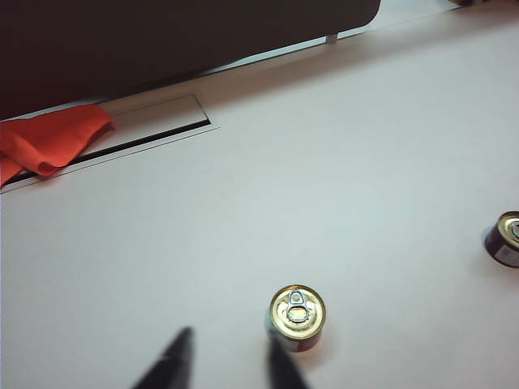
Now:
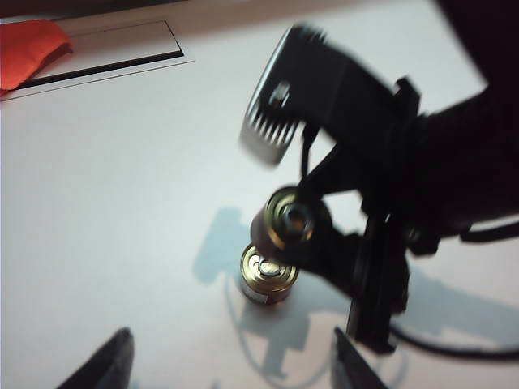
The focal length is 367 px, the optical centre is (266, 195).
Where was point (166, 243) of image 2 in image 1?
[202, 296]
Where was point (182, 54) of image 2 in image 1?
[208, 122]
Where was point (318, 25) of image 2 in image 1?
[330, 84]
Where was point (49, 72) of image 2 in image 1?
[95, 148]
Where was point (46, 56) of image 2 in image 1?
[92, 135]
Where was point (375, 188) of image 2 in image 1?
moved
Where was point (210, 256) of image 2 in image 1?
[243, 306]
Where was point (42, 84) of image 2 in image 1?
[89, 159]
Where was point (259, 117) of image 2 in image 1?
moved
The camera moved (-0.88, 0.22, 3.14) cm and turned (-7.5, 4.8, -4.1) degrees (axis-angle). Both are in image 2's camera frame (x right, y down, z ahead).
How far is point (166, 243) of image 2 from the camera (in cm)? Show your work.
Same point in image 1: (202, 296)
Lens distortion: small
Without the rotation = (202, 296) rotated by (7.5, -4.8, 4.1) degrees = (167, 241)
Shift in y = 241 - 243 = -2 px, too small to triangulate
Estimated depth ≈ 37.8 cm
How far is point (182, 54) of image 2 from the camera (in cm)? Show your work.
Same point in image 1: (208, 122)
Lens distortion: small
Without the rotation = (208, 122) rotated by (7.5, -4.8, 4.1) degrees = (181, 63)
Shift in y = 63 - 54 = 9 px, too small to triangulate
Estimated depth ≈ 54.7 cm
